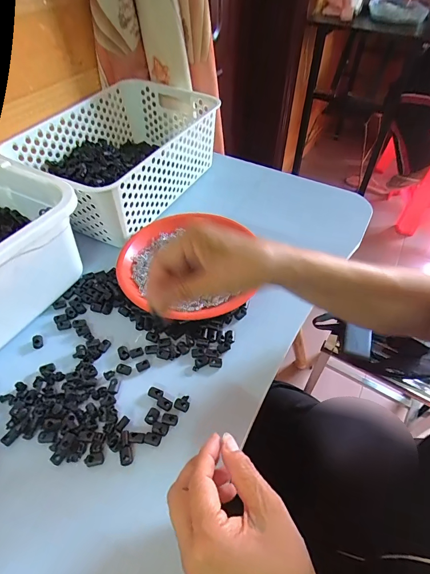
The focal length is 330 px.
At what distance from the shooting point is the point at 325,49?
1.488m

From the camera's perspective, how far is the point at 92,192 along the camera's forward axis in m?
0.416

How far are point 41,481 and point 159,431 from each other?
10.9cm

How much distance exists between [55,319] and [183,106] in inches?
16.94

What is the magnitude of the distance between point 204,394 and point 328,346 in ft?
1.848

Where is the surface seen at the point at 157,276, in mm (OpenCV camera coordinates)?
(-49, -8, 293)

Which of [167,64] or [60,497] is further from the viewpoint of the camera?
[167,64]

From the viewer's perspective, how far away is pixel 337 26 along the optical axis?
1.262 m

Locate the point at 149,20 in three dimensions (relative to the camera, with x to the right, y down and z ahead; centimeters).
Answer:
(-10.4, -42.3, 55.3)

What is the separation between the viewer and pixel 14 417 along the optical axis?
33.3 centimetres

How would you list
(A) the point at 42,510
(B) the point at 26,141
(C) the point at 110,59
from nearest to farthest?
(A) the point at 42,510 → (B) the point at 26,141 → (C) the point at 110,59

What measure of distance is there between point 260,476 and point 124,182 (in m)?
0.365

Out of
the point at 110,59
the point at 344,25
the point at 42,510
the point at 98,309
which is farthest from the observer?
the point at 344,25

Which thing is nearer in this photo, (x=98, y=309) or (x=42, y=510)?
(x=42, y=510)

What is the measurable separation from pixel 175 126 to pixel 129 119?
91 millimetres

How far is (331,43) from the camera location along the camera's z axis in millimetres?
1379

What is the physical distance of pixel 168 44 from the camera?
56.7 cm

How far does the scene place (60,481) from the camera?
29.8 centimetres

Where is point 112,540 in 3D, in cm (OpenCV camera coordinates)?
(-8.4, 20.9, 27.0)

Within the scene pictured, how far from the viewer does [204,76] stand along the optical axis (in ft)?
2.012

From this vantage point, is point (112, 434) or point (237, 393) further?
point (237, 393)

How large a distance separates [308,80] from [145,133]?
0.961 m

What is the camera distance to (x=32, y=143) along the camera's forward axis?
1.672ft
